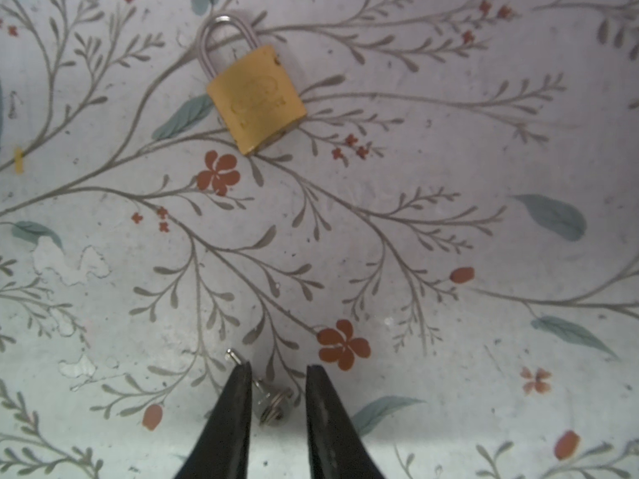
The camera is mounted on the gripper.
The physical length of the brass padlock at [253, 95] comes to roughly 4.8 cm.
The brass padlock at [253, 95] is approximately 2.4 cm in width.
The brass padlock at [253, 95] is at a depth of 8.7 cm.
